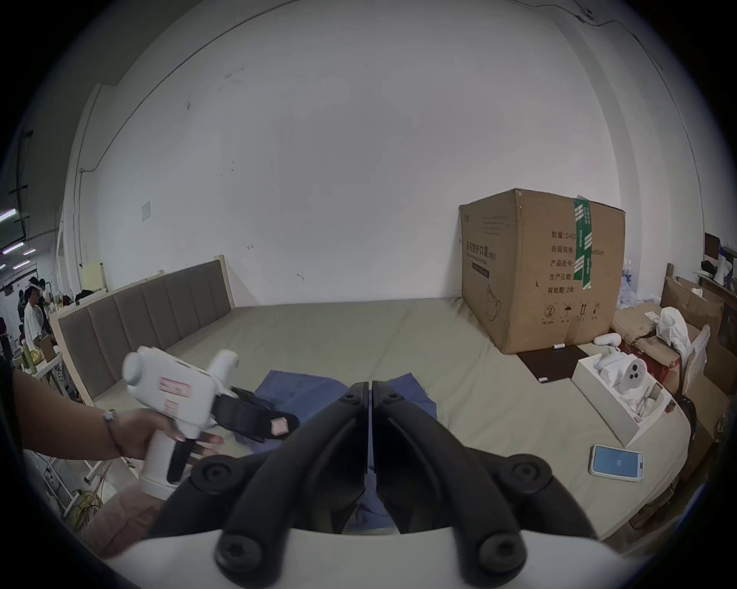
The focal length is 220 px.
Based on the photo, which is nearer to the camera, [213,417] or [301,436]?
[301,436]

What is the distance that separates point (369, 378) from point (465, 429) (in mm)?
288

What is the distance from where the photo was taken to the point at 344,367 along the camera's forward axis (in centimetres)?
62.7

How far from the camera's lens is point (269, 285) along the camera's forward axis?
4.271 feet

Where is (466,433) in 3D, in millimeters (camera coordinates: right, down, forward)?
(198, 278, 351)

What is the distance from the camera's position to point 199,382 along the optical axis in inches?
7.68

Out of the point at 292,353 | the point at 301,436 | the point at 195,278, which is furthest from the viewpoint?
the point at 195,278

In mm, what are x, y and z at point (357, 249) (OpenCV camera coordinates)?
(-57, -248, 1170)

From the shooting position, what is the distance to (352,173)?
3.438ft

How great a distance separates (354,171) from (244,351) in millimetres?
1018

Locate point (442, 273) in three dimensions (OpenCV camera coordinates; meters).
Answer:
(0.408, -0.115, 1.148)

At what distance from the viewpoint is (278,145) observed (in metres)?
1.030

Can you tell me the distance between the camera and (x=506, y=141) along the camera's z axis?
859 millimetres

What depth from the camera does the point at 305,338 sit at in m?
0.835

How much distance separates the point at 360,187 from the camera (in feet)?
3.503

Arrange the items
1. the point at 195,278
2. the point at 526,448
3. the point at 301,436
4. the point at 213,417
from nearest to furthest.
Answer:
the point at 301,436 < the point at 213,417 < the point at 526,448 < the point at 195,278

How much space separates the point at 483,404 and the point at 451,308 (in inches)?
24.81

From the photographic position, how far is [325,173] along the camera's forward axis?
3.486 feet

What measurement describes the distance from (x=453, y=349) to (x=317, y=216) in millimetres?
963

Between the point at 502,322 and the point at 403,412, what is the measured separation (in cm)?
68.3

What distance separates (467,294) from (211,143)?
1.967 metres

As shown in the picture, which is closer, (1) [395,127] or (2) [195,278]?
(1) [395,127]

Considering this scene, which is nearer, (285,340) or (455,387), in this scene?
(455,387)
